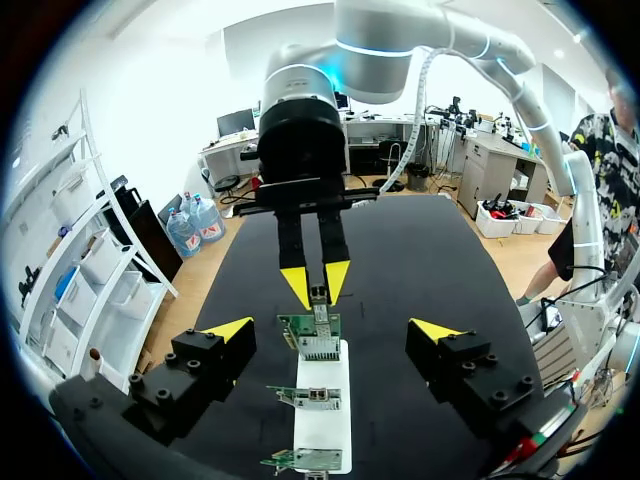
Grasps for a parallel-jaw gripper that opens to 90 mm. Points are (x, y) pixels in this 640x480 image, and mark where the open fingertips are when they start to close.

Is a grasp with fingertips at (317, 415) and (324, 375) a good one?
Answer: Yes

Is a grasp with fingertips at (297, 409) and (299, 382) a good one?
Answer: Yes

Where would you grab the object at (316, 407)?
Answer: [[292, 375], [313, 416]]

